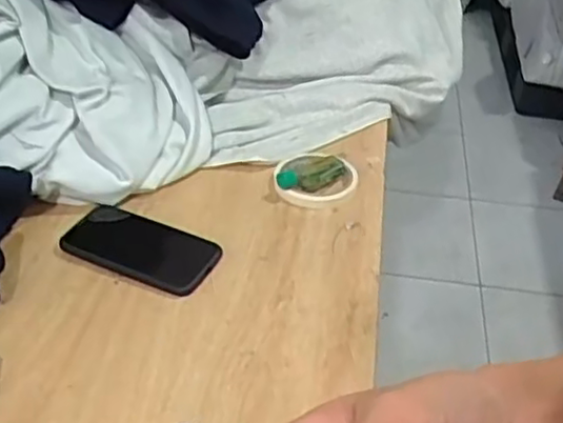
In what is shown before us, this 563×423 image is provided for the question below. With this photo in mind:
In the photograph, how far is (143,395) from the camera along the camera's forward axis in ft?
1.84

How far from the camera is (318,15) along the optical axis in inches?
38.18

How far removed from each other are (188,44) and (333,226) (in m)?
0.34

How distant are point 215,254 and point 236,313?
3.20 inches

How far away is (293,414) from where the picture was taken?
547 mm

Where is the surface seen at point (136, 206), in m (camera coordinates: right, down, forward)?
(-0.159, -0.005, 0.761)

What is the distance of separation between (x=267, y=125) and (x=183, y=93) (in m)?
0.11

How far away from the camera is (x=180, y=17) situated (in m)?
0.90

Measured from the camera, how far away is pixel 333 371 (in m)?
0.59

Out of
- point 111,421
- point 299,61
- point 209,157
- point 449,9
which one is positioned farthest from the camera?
point 449,9

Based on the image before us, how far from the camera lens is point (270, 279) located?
2.234ft

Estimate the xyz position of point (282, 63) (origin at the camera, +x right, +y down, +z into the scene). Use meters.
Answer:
(0.001, -0.206, 0.966)

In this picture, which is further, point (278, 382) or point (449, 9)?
point (449, 9)

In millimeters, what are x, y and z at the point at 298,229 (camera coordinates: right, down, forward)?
(18, 20, 740)

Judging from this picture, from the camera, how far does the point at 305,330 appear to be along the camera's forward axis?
61.9cm

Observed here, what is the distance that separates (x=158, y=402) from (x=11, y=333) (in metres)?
0.16

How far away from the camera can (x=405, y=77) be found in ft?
3.26

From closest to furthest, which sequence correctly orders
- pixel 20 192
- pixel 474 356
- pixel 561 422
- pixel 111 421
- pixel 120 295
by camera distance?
pixel 561 422
pixel 111 421
pixel 120 295
pixel 20 192
pixel 474 356

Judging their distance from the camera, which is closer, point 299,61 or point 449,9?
point 299,61

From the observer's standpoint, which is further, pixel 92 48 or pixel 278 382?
pixel 92 48

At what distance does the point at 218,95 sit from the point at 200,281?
0.32 m

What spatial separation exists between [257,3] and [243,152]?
234 millimetres

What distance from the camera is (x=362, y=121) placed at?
915 mm
